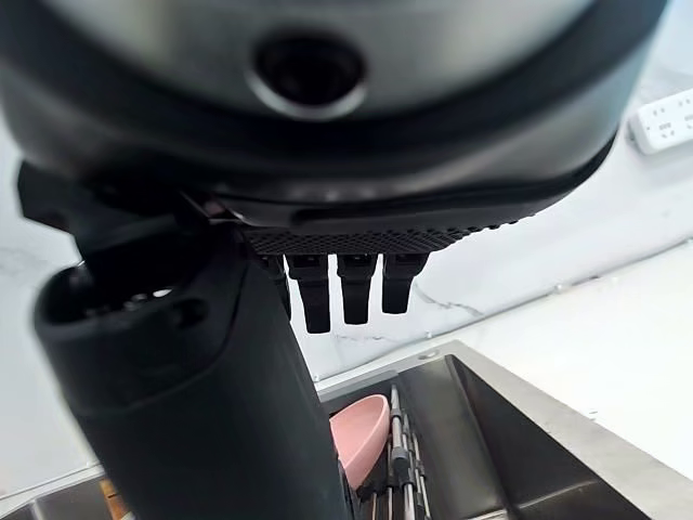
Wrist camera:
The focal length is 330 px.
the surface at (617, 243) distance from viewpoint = 545 millimeters
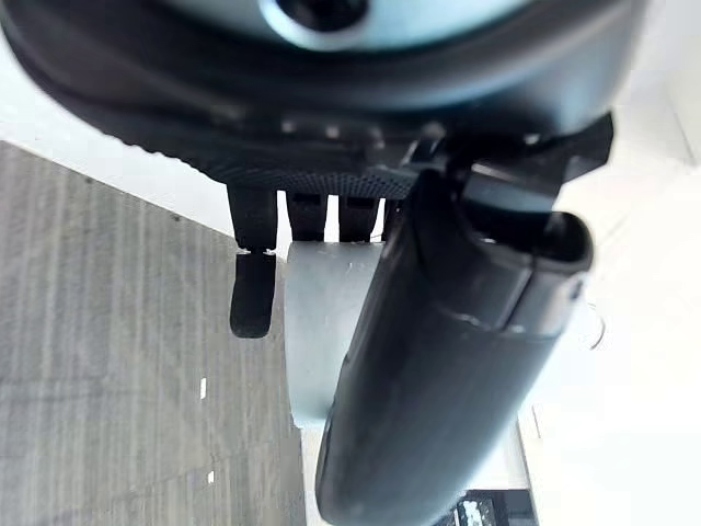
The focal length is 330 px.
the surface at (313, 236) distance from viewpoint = 142 millimeters
